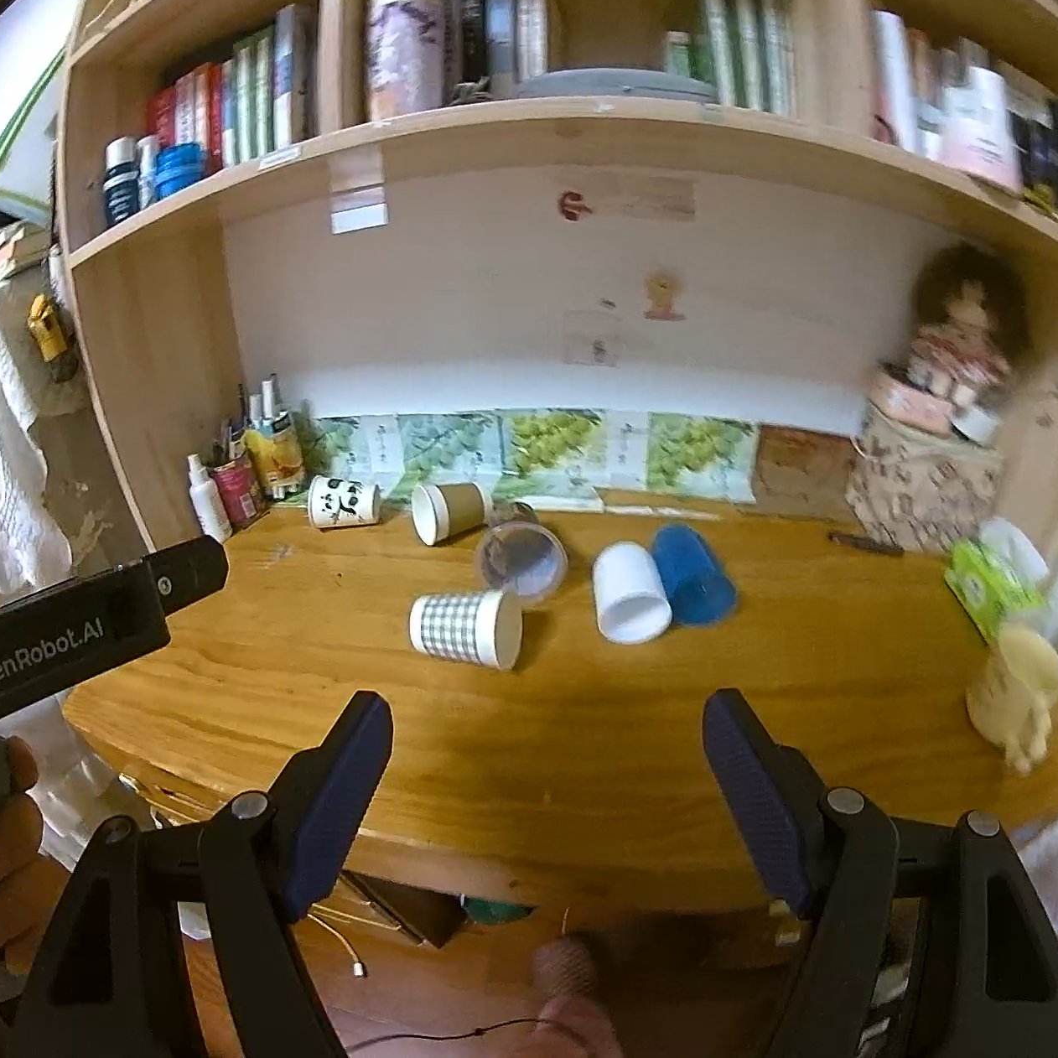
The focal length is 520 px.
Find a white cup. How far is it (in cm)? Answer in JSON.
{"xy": [627, 587], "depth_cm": 45.5}
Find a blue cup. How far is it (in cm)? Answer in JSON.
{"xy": [697, 587], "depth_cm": 46.6}
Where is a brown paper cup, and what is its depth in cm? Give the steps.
Pixel: (446, 510)
Opposite edges: (449, 485), (451, 538)
Apparent span = sqrt((451 - 449)**2 + (538 - 485)**2) = 53 px
True span ~ 6.2 cm
Depth = focal length * true span / apparent span = 520 * 6.2 / 53 = 60.8 cm
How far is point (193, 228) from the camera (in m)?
0.479
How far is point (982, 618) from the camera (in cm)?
43.9
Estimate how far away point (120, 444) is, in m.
0.463
